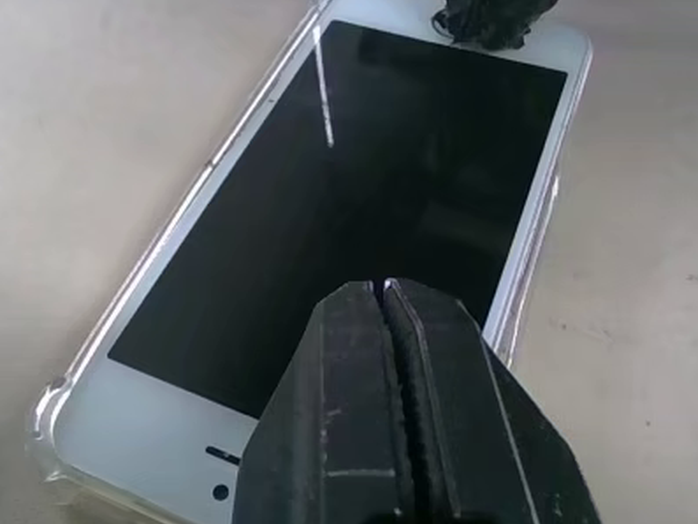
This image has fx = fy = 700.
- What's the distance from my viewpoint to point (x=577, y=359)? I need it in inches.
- Roughly 4.8 in.
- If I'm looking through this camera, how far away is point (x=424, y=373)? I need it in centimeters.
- Roughly 6.7 cm.
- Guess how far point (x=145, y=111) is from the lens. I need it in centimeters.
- Roughly 14.7 cm.
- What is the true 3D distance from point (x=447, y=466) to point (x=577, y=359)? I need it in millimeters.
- Roughly 66 mm.
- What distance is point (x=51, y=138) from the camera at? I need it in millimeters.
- Roughly 142 mm.
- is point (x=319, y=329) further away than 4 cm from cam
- Yes.
